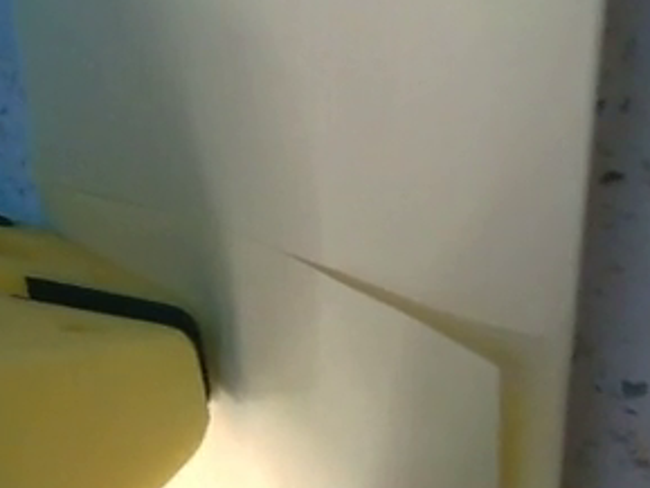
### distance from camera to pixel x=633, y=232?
7.5 cm

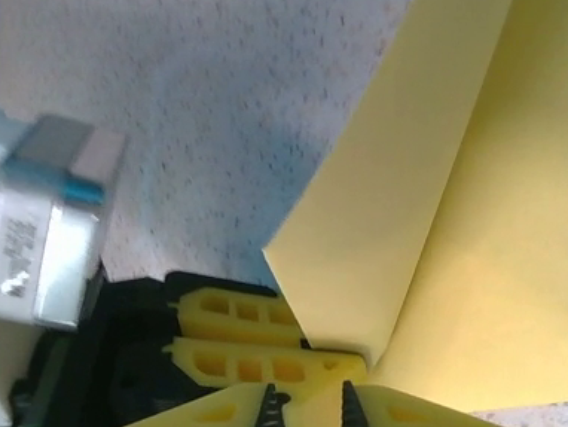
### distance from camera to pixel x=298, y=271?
14.9 cm

